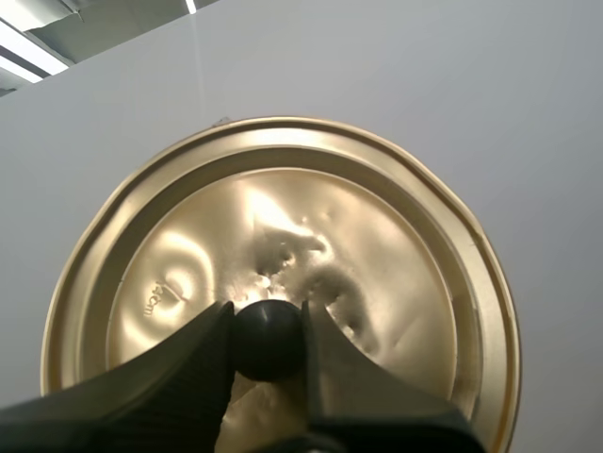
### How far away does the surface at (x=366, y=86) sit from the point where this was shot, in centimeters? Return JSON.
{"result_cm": 39.8}

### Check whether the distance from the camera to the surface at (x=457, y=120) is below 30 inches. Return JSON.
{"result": true}

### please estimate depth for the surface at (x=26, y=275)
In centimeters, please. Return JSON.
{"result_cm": 39.4}

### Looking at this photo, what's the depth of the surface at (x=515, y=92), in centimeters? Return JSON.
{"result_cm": 38.2}

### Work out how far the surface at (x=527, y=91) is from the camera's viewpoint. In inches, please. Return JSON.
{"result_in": 15.0}

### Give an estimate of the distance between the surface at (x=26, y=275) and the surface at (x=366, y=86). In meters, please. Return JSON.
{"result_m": 0.420}

